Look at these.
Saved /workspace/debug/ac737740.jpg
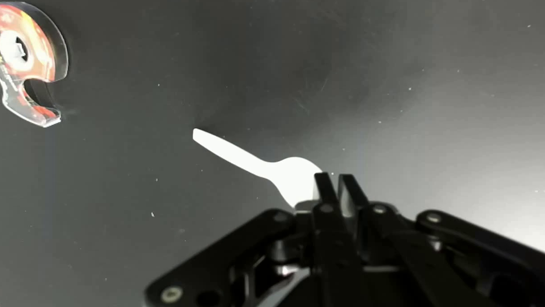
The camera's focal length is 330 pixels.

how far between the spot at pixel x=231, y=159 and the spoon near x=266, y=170 approx. 3 centimetres
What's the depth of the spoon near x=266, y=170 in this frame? approx. 27 centimetres
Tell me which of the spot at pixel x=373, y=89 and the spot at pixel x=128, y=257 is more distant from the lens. the spot at pixel x=128, y=257
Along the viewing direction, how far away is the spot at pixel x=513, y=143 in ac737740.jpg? approx. 22 centimetres
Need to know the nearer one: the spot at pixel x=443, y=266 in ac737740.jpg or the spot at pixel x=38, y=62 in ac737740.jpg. the spot at pixel x=443, y=266 in ac737740.jpg
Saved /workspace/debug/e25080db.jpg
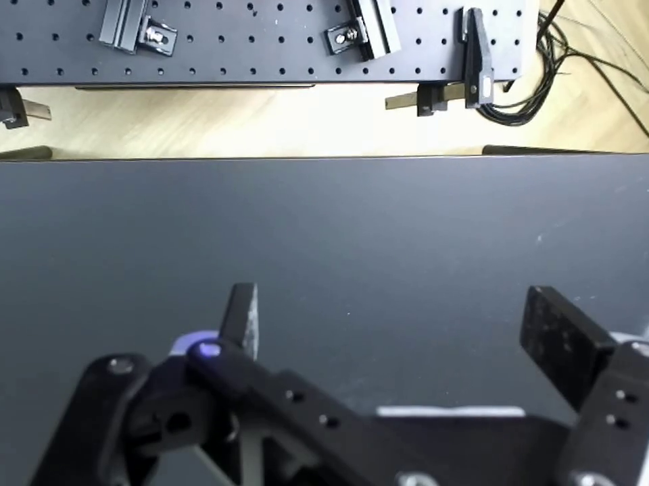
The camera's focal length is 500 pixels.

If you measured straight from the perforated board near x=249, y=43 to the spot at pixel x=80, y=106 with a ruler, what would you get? approx. 90 centimetres
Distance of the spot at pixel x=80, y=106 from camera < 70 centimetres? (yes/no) no
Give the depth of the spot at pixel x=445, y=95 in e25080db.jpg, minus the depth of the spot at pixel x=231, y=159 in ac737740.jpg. 34 centimetres
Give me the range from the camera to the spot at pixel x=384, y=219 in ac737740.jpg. approx. 12 centimetres
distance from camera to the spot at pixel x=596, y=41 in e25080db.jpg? approx. 158 centimetres
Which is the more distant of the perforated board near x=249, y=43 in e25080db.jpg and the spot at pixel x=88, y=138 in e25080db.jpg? the spot at pixel x=88, y=138 in e25080db.jpg
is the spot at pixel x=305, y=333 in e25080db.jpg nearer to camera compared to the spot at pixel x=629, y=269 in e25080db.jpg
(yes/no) yes
